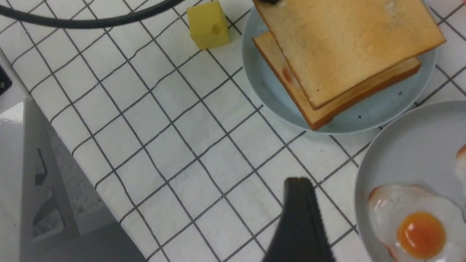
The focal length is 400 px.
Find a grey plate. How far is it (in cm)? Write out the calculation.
Location: (409, 158)
Edge pixels: (367, 152), (462, 194)
Size in the image = √((462 − 367)² + (194 − 152)²) = 104 px
Real size ≈ 8.8 cm
Depth = focal length × real size / size in the image = 400 × 8.8 / 104 = 33.8 cm
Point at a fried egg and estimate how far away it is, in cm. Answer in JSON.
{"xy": [417, 221], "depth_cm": 34.8}
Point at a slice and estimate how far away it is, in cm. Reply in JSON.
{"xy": [318, 118], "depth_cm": 36.3}
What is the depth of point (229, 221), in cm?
39.0
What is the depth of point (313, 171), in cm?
38.6
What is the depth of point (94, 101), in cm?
45.7
